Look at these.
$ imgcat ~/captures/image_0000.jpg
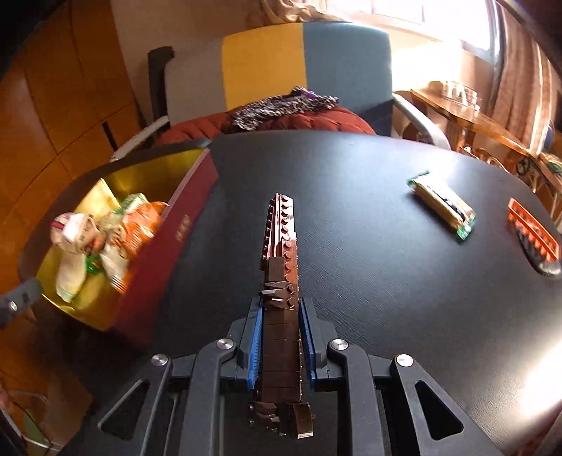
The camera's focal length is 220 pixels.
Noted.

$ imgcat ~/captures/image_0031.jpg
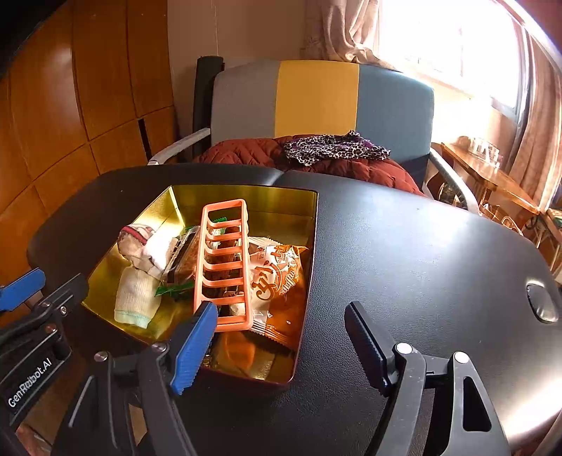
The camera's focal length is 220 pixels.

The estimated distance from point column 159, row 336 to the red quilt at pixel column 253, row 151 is 789 mm.
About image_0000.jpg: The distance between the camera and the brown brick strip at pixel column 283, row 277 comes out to 118 mm.
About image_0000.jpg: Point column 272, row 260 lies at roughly 126 mm from the camera.
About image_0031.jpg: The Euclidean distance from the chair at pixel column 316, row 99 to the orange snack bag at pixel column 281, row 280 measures 932 mm.
